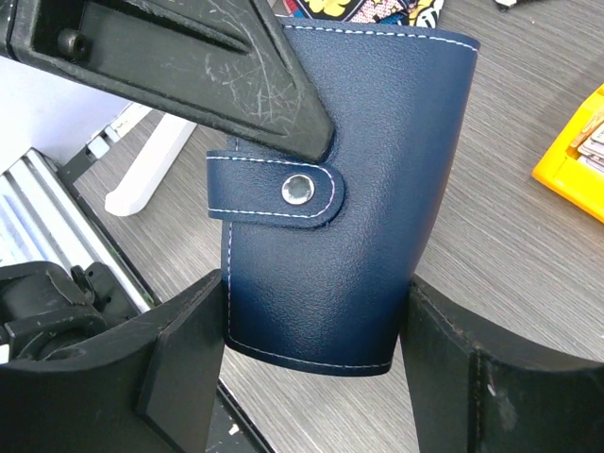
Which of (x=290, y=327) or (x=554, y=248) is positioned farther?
(x=554, y=248)

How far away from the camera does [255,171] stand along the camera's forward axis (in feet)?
0.395

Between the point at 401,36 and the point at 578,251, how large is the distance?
304 mm

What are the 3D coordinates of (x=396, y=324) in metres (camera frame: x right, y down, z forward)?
(0.030, 0.031, 0.127)

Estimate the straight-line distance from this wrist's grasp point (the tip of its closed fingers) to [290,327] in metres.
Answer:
0.029

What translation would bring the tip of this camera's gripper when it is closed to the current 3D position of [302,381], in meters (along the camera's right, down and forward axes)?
(-0.003, 0.114, 0.201)

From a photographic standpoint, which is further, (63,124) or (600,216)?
(63,124)

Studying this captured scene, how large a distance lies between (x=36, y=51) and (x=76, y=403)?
8.7 centimetres

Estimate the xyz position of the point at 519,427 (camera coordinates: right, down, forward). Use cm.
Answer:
(3.1, 2.8, 5.6)

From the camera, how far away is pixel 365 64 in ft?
0.368

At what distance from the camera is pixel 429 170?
4.61 inches

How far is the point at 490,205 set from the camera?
14.10 inches

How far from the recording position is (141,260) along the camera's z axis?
1.435 feet

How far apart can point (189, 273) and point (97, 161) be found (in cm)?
20.3

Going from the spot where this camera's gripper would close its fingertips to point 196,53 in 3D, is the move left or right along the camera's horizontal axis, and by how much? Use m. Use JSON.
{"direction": "left", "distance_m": 0.032}

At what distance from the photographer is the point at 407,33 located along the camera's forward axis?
109mm

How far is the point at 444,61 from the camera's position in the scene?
110 mm

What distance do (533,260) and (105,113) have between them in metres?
0.560

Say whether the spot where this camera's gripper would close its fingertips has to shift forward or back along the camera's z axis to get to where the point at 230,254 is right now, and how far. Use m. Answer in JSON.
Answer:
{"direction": "back", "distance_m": 0.021}

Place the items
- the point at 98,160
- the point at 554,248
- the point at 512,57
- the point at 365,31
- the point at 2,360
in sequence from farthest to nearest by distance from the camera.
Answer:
the point at 98,160 > the point at 512,57 > the point at 554,248 > the point at 2,360 > the point at 365,31

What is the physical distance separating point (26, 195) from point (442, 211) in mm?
490

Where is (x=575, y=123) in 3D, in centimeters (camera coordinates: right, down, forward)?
(20.5, -7.7, 29.5)

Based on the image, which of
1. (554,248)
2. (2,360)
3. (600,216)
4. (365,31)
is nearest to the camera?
(365,31)

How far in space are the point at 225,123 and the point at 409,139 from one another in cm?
5.1

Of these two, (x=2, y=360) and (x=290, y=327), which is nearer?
(x=290, y=327)

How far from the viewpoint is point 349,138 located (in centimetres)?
11.5

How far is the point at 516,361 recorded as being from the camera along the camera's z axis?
6.5 cm
